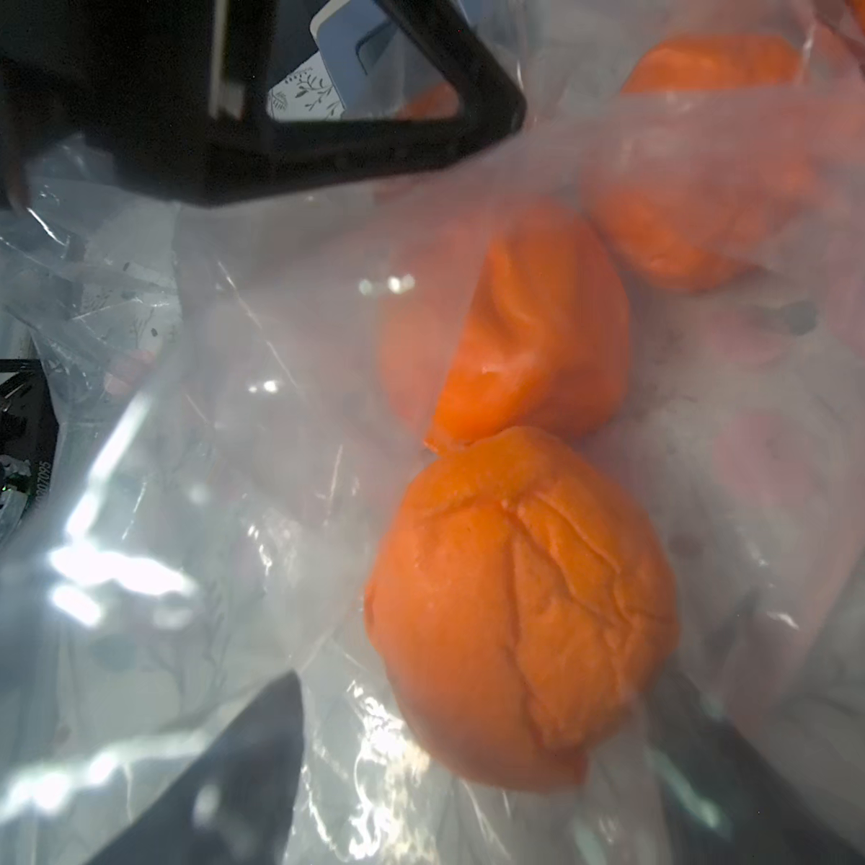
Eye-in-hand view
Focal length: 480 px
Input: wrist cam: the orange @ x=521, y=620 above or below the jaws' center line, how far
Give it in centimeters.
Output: Up 1.8 cm.
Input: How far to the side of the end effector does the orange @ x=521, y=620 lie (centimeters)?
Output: Right 0.6 cm.
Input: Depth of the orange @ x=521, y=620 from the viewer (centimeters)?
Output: Around 9.0 cm.
